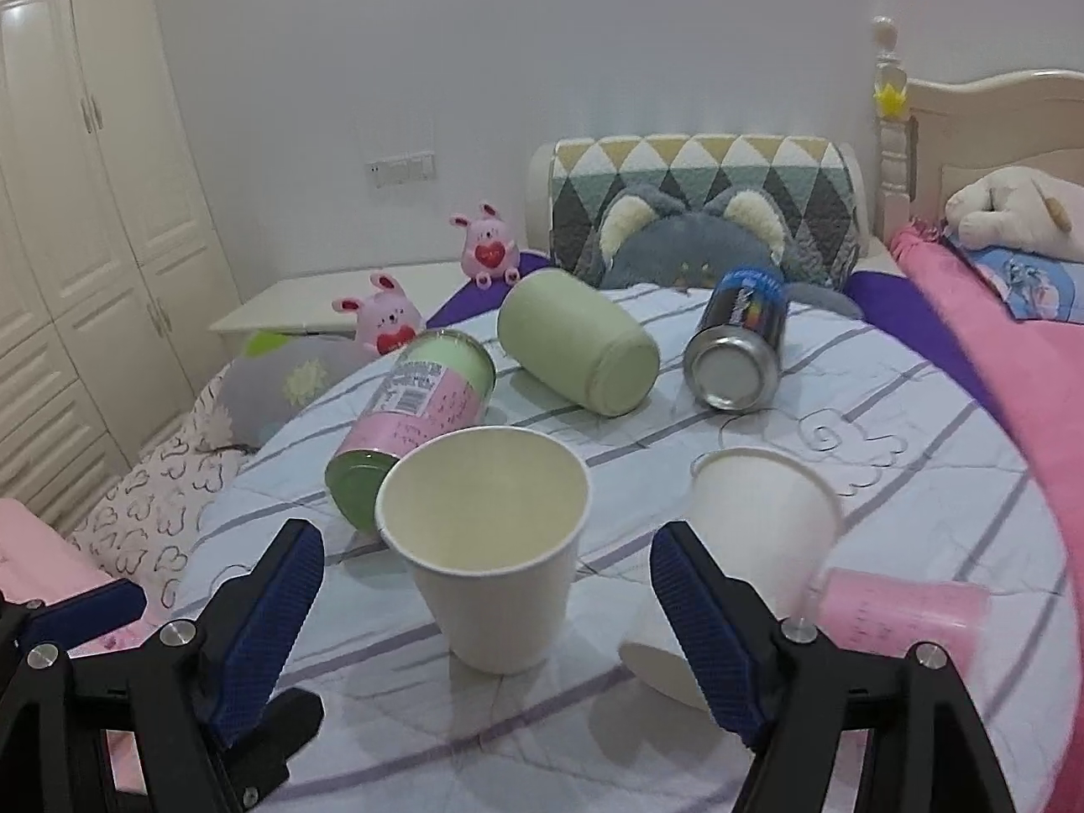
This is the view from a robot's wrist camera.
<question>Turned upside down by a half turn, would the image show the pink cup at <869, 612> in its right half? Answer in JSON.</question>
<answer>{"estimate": "no"}</answer>
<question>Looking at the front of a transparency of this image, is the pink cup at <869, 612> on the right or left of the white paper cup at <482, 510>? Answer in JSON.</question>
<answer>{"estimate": "right"}</answer>
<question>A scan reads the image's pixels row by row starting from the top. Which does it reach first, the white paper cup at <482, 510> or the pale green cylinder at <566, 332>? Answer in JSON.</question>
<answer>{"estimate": "the pale green cylinder"}</answer>
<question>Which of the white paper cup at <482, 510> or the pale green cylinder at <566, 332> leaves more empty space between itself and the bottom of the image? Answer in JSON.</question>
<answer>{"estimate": "the pale green cylinder"}</answer>
